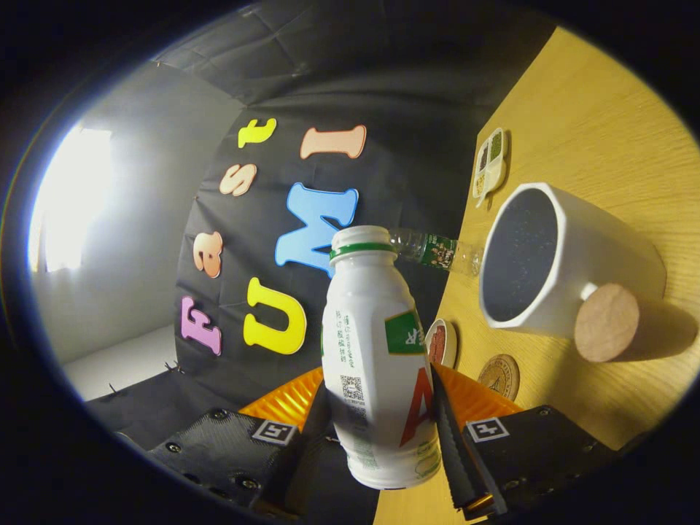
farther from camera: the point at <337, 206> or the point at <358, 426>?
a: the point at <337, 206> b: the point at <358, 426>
a: the point at <337, 206>

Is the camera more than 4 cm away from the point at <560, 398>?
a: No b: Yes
b: Yes

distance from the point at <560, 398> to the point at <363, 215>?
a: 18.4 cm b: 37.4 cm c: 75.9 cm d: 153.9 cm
c: 75.9 cm

